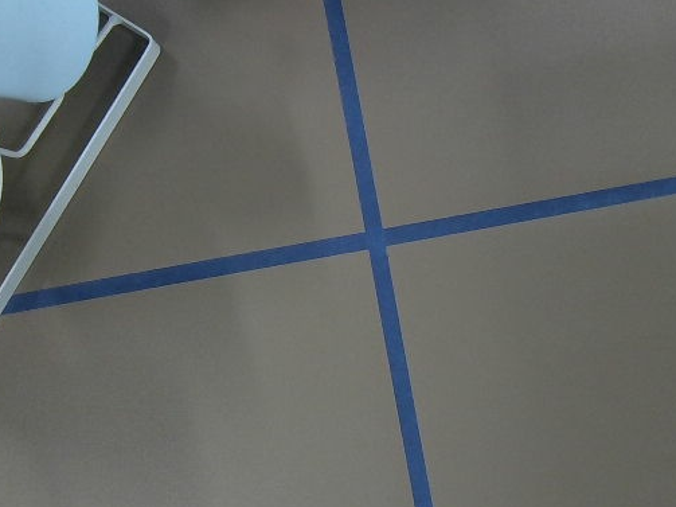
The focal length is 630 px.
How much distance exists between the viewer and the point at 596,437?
0.343 metres

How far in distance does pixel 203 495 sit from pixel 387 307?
0.479 ft

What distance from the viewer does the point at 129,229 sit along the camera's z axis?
0.353 meters

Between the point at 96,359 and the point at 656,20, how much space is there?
36.8 centimetres

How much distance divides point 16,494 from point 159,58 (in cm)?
25.3

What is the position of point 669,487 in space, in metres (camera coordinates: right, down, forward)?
(0.188, 0.133, 0.341)

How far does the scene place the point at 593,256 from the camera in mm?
346

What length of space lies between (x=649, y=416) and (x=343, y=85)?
254mm

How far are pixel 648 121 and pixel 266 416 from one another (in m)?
0.272

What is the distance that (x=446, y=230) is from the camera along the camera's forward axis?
349 mm

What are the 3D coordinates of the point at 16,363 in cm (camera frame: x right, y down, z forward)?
(-17.6, 6.1, 35.2)

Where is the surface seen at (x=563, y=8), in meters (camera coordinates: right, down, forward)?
(0.128, -0.138, 0.351)

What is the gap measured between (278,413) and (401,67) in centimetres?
20.5

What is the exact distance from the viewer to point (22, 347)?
35.2cm

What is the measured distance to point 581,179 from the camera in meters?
0.348

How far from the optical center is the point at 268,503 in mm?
346

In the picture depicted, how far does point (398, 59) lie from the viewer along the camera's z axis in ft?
1.157

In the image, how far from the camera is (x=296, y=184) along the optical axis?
1.153 feet
